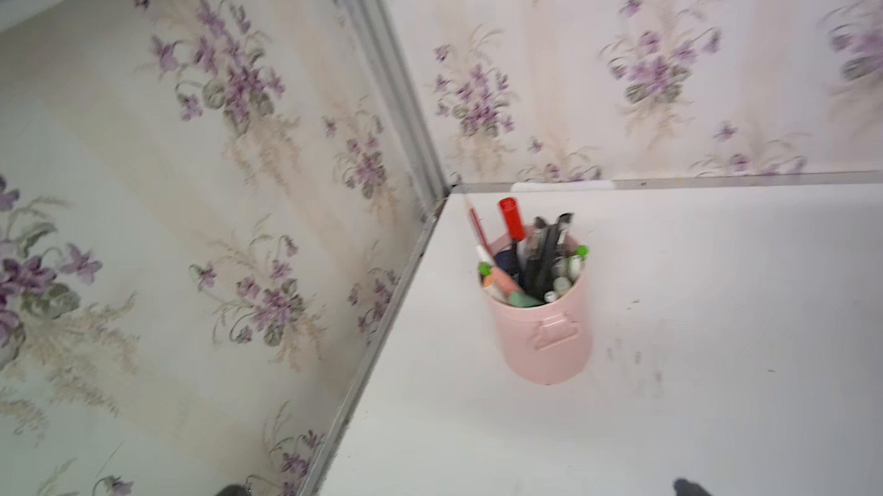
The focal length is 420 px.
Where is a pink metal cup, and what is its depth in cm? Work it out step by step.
Location: (544, 334)
Opposite edges: (500, 347), (587, 317)
Size in the image = √((587 - 500)² + (347 - 317)²) = 92 px
True size ≈ 8.3 cm
Distance = focal length × true size / size in the image = 420 × 8.3 / 92 = 37.9 cm
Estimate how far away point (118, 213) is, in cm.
29.0
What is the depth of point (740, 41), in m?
0.446
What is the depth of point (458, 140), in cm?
62.5
